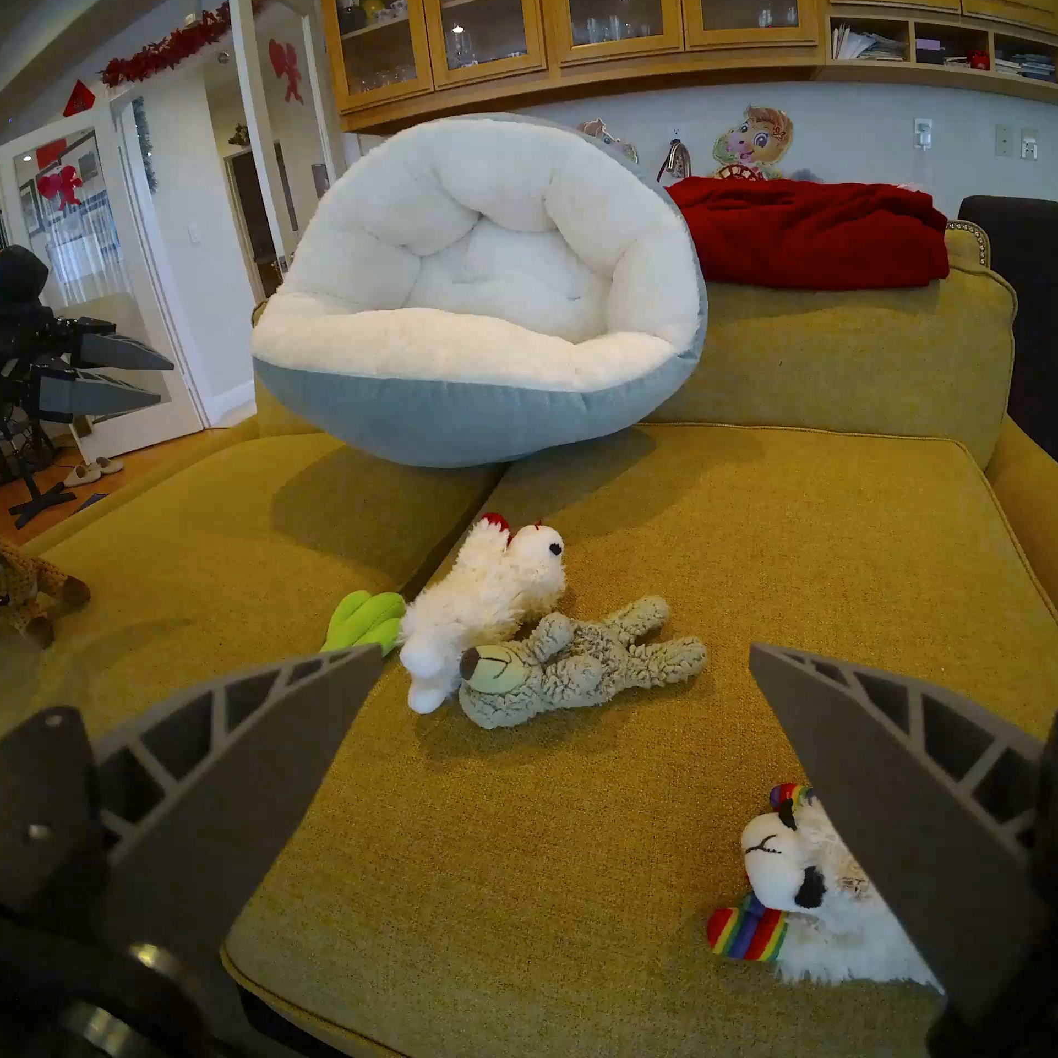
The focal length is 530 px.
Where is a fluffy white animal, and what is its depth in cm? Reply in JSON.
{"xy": [504, 582], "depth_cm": 36.8}
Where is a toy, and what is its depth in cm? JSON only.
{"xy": [567, 665], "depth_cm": 31.0}
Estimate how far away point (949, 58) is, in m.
1.272
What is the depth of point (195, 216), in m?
2.985
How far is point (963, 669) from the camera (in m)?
0.327
